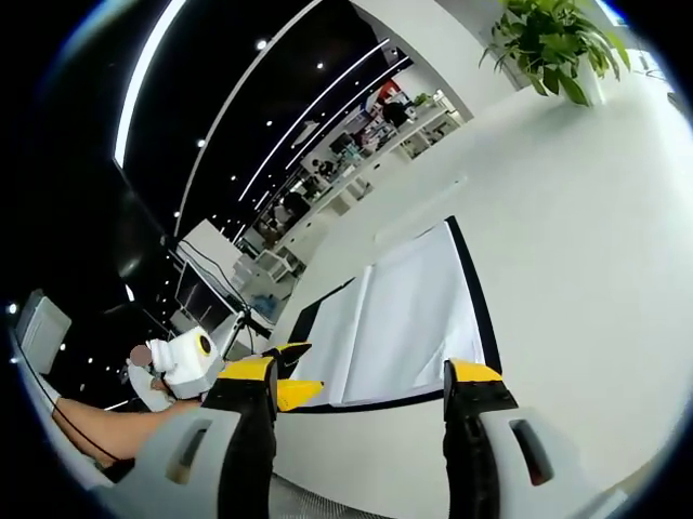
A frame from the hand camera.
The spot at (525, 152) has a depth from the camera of 13 inches.
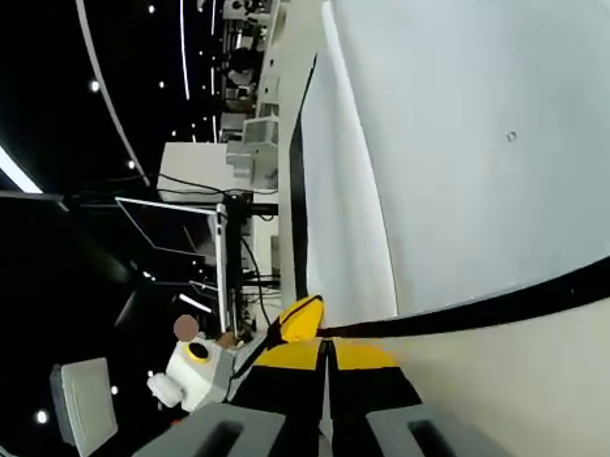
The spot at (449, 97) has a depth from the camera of 3 inches.
